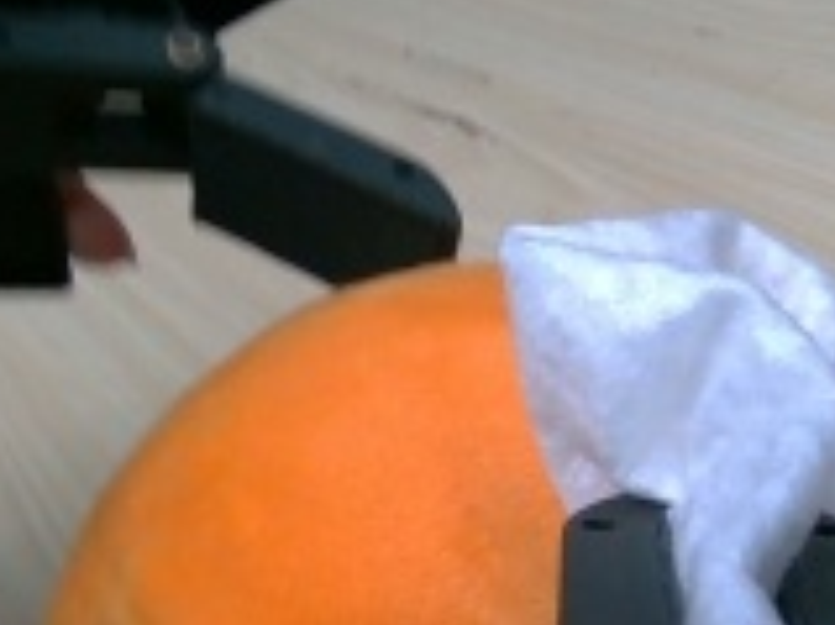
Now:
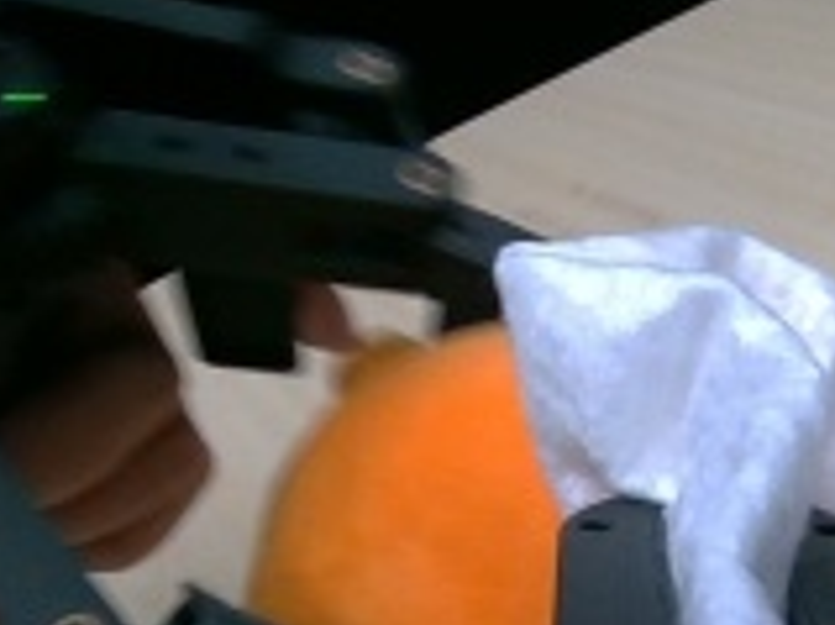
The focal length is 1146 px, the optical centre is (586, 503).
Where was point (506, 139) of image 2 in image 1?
[333, 8]
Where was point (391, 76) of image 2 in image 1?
moved
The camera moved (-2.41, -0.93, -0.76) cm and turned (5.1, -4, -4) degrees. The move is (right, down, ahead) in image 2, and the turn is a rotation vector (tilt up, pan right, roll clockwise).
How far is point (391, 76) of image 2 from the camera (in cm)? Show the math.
Same point in image 1: it moved, so can't triangulate
Depth by eye ≈ 16.5 cm
